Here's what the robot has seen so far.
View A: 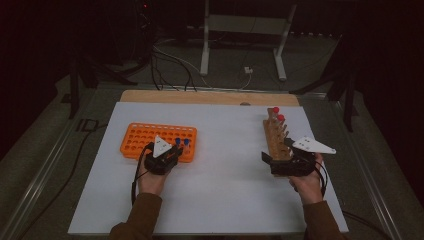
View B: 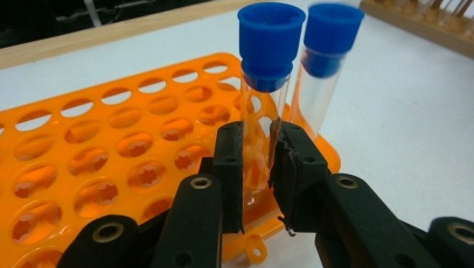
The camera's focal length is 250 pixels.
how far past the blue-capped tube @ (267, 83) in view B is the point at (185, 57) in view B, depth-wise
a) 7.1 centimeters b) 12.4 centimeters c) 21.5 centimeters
c
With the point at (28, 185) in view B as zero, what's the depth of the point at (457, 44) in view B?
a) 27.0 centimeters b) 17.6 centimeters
b
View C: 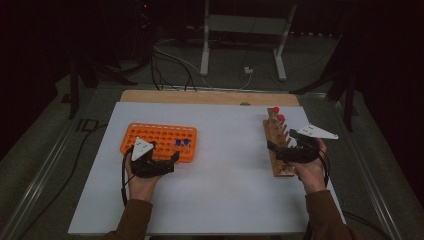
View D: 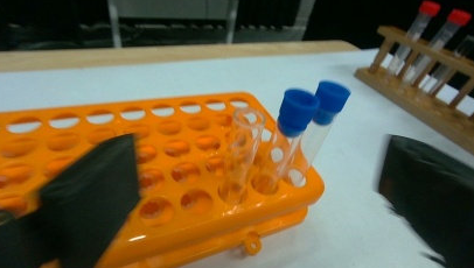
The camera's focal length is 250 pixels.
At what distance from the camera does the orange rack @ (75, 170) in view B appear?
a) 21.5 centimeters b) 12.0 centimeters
b
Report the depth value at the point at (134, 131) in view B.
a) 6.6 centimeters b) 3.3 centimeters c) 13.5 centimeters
c
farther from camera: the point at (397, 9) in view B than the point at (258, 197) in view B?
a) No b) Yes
b
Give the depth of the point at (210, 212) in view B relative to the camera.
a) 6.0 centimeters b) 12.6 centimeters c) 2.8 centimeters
a
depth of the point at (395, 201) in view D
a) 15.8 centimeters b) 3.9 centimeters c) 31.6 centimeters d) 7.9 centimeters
d
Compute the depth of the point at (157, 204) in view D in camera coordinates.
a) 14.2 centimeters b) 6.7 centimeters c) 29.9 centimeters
a
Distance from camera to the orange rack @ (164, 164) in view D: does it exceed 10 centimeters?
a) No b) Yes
b
